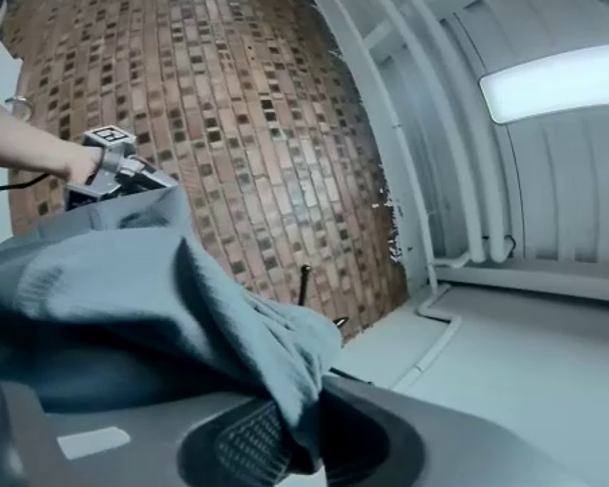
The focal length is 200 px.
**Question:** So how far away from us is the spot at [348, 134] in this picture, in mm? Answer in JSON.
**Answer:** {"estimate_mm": 1055}

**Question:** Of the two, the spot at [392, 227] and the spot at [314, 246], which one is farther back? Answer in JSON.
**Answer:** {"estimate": "spot at [392, 227]"}

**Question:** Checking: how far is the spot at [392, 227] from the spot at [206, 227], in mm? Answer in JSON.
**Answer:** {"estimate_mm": 994}

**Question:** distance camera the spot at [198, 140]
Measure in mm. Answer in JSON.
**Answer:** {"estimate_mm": 708}

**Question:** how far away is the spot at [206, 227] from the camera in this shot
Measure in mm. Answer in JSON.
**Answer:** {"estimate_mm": 700}

